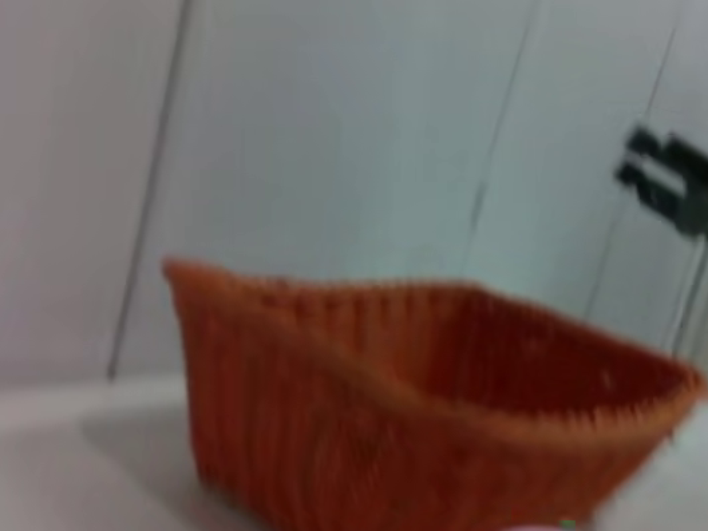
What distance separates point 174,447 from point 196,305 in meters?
0.113

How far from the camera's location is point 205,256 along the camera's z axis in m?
0.567

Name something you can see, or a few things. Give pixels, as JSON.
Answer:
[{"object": "basket", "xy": [396, 439]}]

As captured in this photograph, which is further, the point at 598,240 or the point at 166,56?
the point at 598,240

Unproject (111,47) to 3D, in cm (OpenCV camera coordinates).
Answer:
(-14.0, -12.7, 48.0)

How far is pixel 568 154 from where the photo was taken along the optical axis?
85.9 centimetres

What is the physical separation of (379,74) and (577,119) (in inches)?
11.82

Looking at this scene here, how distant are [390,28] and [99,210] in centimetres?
26.6

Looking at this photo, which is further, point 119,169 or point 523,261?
point 523,261

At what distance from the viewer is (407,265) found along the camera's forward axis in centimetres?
72.5

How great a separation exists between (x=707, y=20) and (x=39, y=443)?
88.5 cm

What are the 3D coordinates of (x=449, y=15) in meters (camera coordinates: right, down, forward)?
(0.078, -0.206, 0.670)

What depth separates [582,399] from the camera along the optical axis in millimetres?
549

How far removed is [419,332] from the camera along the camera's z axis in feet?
1.873

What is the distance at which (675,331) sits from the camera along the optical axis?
1.204 meters

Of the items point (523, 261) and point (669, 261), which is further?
point (669, 261)

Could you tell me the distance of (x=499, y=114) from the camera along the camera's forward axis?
75.7cm

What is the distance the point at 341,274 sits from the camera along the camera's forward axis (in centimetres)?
67.2
